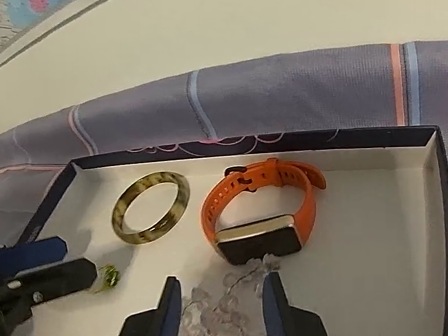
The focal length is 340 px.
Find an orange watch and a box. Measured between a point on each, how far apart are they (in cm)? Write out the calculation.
Orange watch: at (279, 234), depth: about 16.8 cm
Box: at (375, 267), depth: about 15.5 cm
Offset in the image plane: about 5.0 cm
Depth offset = 16.8 - 15.5 = 1.3 cm
Straight-line distance = sqrt(offset in the image plane^2 + depth offset^2) = sqrt(5.0^2 + 1.3^2) = 5.2 cm
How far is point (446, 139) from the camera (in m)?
0.19
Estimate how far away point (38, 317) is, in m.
0.23
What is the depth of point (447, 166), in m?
0.14
